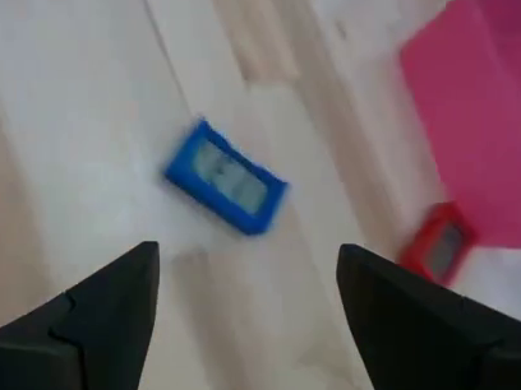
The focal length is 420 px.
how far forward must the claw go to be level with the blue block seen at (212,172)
Roughly 0.106 meters
